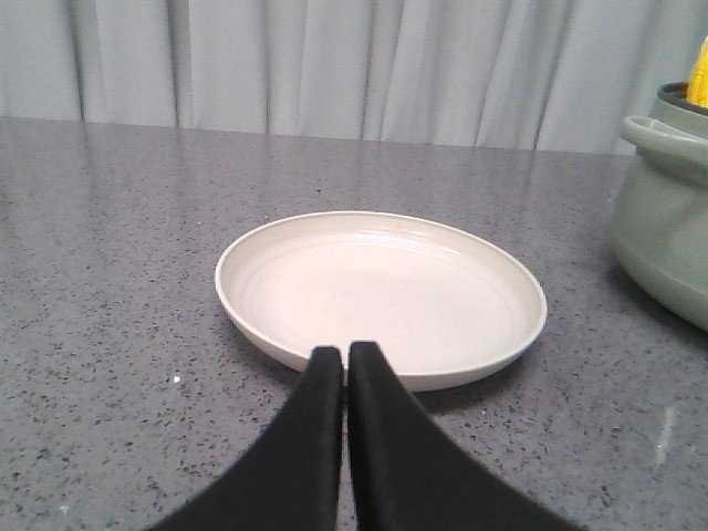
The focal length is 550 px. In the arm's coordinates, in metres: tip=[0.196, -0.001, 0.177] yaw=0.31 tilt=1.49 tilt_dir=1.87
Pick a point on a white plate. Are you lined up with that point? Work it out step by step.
White plate: pixel (450, 309)
Spot straight below the gripper: below the picture
Error right in the picture ≈ 0.079 m
Error up in the picture ≈ 0.194 m
Picture right, in the arm's axes = (cos(yaw), sin(yaw)) = (cos(0.31), sin(0.31)) = (0.952, 0.305)
Picture up, in the arm's axes = (-sin(yaw), cos(yaw)) = (-0.305, 0.952)
Move = error right * picture right + error up * picture up = 0.079 * (0.952, 0.305) + 0.194 * (-0.305, 0.952) = (0.016, 0.209) m
Target = tip + move = (0.196, -0.001) + (0.016, 0.209) = (0.212, 0.208) m
Distance to move = sqrt(0.016^2 + 0.209^2) = 0.210 m
Lined up (within 0.02 m)? 0.210 >= 0.02, so no
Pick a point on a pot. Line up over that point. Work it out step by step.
Pot: pixel (659, 220)
Spot straight below the gripper: below the picture
Error right in the picture ≈ 0.203 m
Error up in the picture ≈ 0.215 m
Picture right, in the arm's axes = (cos(yaw), sin(yaw)) = (cos(0.31), sin(0.31)) = (0.952, 0.305)
Picture up, in the arm's axes = (-sin(yaw), cos(yaw)) = (-0.305, 0.952)
Move = error right * picture right + error up * picture up = 0.203 * (0.952, 0.305) + 0.215 * (-0.305, 0.952) = (0.128, 0.267) m
Target = tip + move = (0.196, -0.001) + (0.128, 0.267) = (0.324, 0.266) m
Distance to move = sqrt(0.128^2 + 0.267^2) = 0.296 m
Lined up before the move (within 0.02 m)? 0.296 >= 0.02, so no
